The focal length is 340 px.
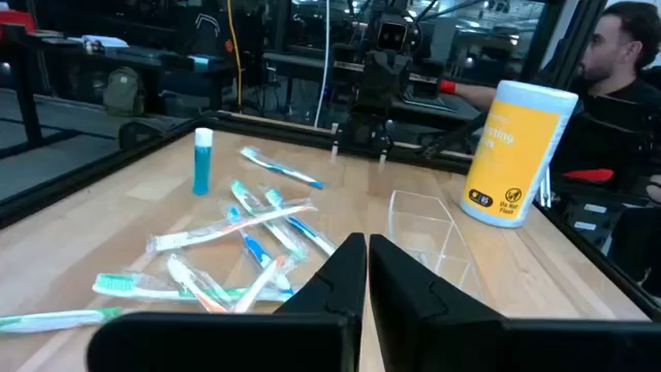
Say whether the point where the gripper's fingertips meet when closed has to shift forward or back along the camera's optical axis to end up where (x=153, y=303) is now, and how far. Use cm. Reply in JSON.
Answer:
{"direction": "forward", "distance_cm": 18.1}

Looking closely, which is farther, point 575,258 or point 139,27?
point 139,27

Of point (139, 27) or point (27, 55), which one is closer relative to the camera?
point (27, 55)

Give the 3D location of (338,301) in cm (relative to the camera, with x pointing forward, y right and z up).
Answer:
(6.3, 0.1, -2.1)

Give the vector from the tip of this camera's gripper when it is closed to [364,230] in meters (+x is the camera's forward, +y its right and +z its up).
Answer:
(0.351, 0.032, -0.038)

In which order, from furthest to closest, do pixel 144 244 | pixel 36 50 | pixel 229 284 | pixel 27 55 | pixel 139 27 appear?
1. pixel 139 27
2. pixel 27 55
3. pixel 36 50
4. pixel 144 244
5. pixel 229 284

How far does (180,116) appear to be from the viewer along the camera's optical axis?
344.3 cm

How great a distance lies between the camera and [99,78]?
338.8 cm

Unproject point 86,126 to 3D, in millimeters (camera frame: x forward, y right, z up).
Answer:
(2995, -2240, 569)

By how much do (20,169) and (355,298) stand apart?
2.897 metres

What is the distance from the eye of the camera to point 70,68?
11.106 feet

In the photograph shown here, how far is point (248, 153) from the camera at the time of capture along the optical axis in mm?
640

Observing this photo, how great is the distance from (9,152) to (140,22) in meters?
1.687

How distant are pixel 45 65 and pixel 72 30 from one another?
0.510 metres

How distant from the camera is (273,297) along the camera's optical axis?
1.009 feet

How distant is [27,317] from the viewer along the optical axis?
251 mm

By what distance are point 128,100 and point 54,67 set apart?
951 mm

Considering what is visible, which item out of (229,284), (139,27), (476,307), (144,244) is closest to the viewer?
(476,307)

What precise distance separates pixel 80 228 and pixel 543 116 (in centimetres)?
59.7

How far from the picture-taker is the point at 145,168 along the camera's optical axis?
1.732ft

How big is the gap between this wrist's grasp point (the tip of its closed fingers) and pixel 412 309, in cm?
4.8

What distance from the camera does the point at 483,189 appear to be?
530 millimetres

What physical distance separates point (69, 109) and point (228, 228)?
4.000 m

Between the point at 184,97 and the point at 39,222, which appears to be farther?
the point at 184,97

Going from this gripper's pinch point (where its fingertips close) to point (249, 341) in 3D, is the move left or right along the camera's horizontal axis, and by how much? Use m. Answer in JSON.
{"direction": "left", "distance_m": 0.019}

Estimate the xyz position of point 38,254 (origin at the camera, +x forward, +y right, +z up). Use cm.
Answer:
(31.9, -28.5, -6.3)

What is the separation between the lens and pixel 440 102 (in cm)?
116.5
